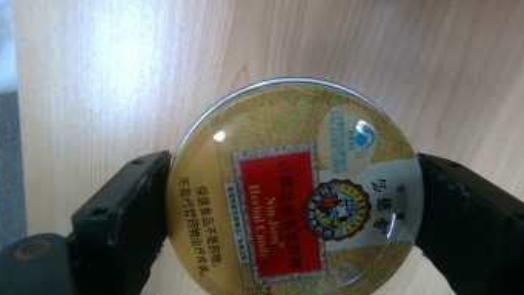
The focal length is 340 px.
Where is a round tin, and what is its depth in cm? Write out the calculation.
Location: (295, 189)
Edge pixels: (166, 198), (421, 198)
Size in the image = 421 - 166 = 255 px
Physical size ≈ 6.5 cm
Depth = focal length × physical size / size in the image = 340 × 6.5 / 255 = 8.7 cm
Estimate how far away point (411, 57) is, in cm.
19.2
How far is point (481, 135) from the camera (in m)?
0.213
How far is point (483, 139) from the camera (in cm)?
21.4
